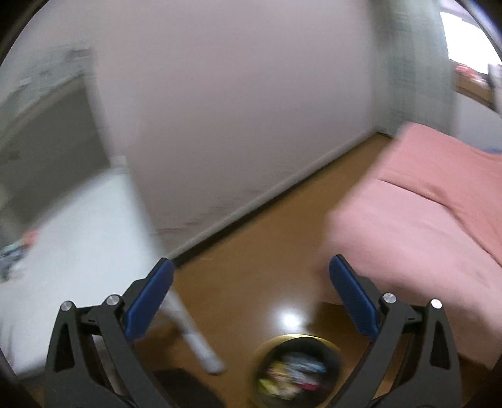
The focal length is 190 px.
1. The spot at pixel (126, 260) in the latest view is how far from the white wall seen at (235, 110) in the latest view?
85.4 centimetres
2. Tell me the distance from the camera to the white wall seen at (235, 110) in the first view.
84.5 centimetres
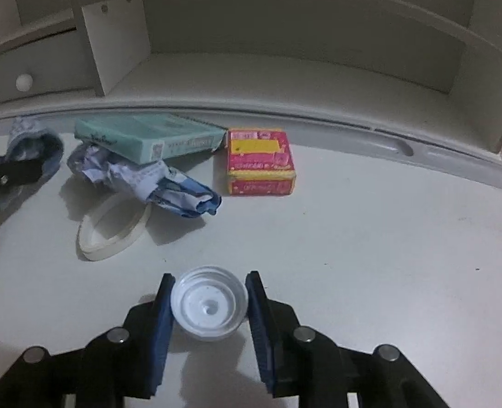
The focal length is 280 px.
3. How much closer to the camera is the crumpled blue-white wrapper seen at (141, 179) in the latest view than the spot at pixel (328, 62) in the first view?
91.4 centimetres
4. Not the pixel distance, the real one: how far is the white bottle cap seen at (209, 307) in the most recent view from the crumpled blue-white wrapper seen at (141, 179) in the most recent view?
7.2 centimetres
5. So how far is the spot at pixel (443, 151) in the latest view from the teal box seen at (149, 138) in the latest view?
28.2 centimetres
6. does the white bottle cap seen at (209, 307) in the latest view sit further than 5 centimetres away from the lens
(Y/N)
Y
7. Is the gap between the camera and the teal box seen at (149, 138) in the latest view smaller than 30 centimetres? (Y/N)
Y
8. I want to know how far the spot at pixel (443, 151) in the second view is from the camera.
24.7 centimetres
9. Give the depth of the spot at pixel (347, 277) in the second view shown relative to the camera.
15.4 centimetres
